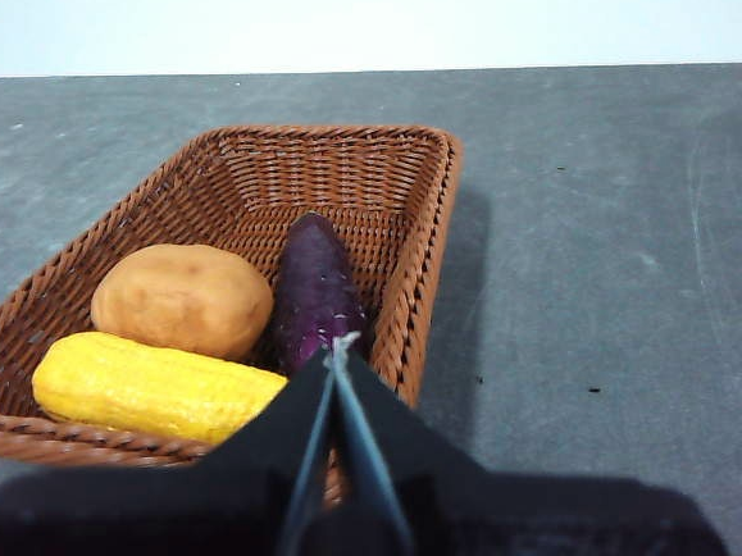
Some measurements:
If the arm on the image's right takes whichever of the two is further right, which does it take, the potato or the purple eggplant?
The purple eggplant
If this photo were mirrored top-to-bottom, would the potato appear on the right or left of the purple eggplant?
Left
